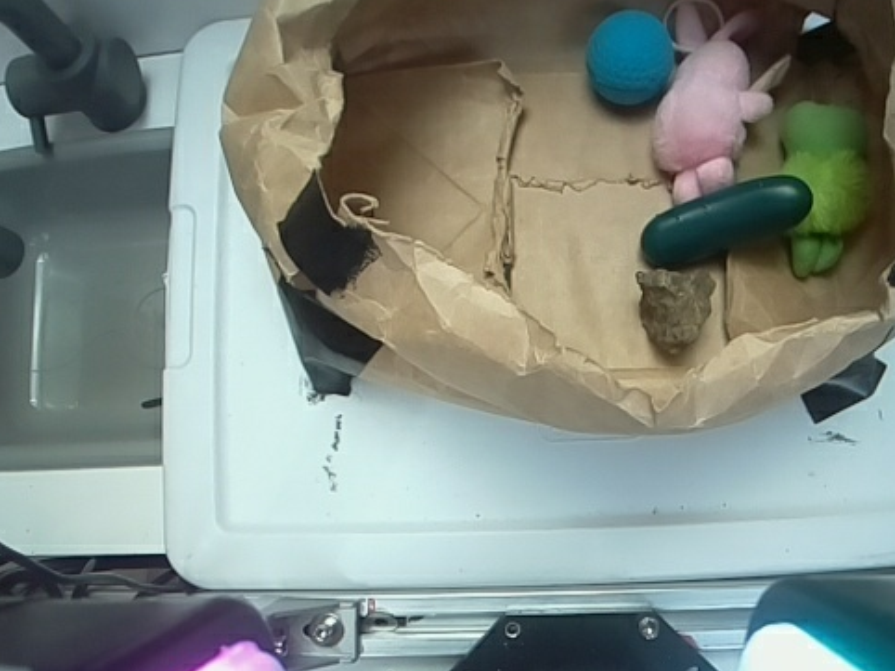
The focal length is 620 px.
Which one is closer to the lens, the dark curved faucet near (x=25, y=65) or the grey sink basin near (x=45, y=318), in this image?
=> the dark curved faucet
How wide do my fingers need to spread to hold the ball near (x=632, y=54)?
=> about 1.6 inches
